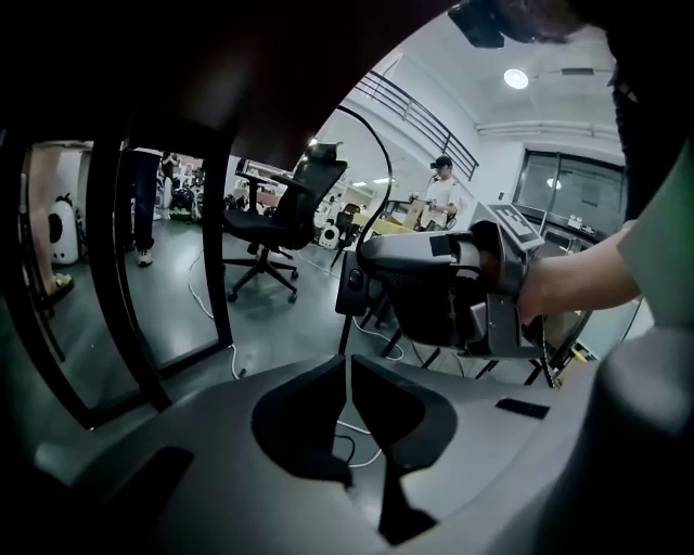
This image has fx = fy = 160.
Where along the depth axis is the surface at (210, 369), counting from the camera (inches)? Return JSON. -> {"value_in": 18.6}
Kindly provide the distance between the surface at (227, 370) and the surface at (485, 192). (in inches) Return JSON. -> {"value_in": 217.4}
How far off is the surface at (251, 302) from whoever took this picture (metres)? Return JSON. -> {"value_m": 0.916}
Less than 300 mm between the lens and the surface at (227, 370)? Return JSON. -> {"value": false}
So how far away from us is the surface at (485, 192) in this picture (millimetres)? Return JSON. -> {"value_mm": 3239}
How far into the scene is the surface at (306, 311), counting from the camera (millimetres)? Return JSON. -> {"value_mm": 1070}
